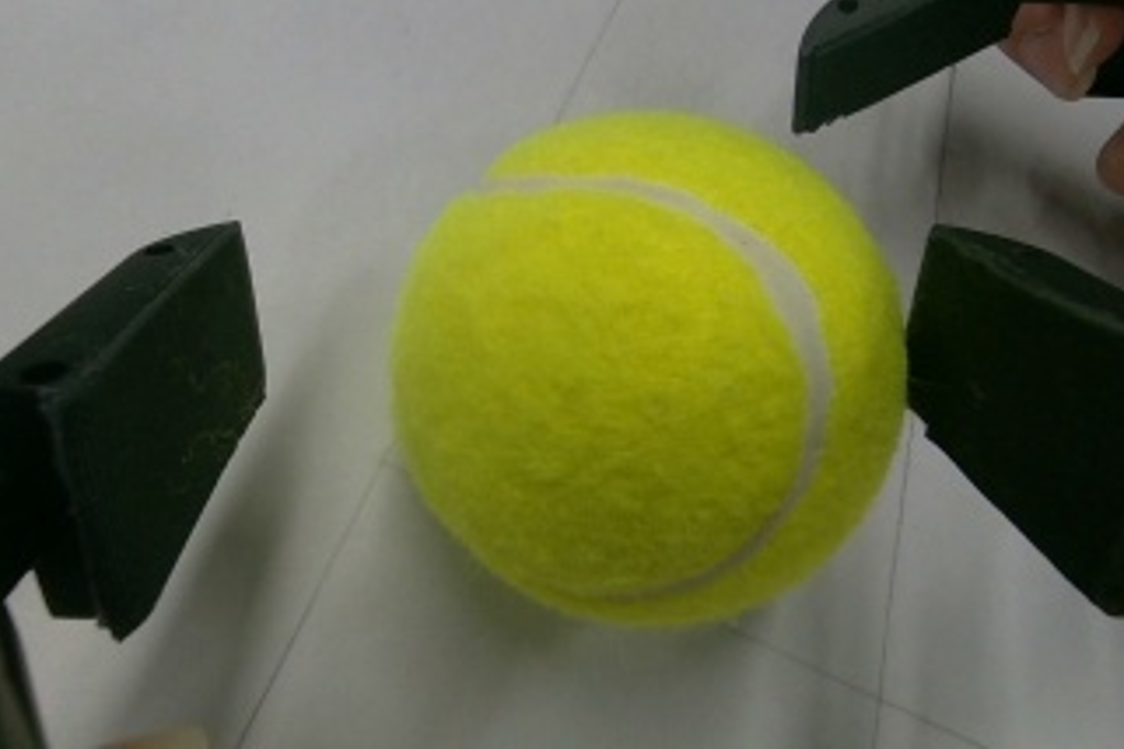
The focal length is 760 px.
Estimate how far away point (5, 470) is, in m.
0.063
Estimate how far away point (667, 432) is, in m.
0.072
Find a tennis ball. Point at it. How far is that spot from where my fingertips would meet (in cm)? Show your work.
Where the fingertips would meet: pixel (565, 296), depth ≈ 10.8 cm
Tennis ball: pixel (649, 337), depth ≈ 7.2 cm
Ahead = object depth - fingertip depth = 7.2 - 10.8 = -3.6 cm
Right of the fingertips ≈ 0.6 cm
Down from the fingertips ≈ 0.5 cm
Straight-line distance = √(ahead² + right² + down²) = √((-3.6)² + 0.6² + 0.5²) = 3.7 cm
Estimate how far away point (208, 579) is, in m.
0.107
